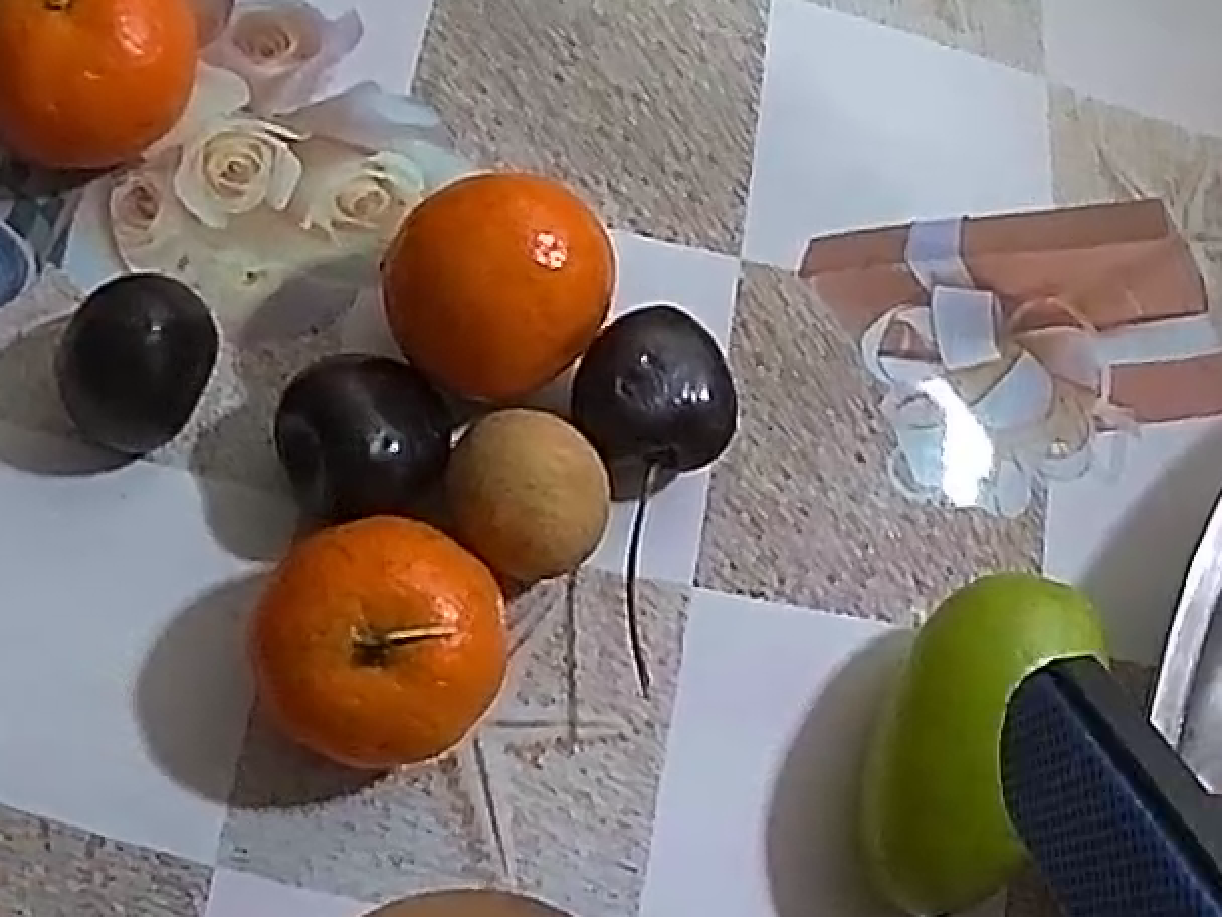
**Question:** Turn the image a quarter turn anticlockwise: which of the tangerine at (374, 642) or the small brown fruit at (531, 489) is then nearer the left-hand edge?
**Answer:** the small brown fruit

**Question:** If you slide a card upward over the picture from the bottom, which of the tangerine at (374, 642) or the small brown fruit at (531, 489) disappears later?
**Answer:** the small brown fruit

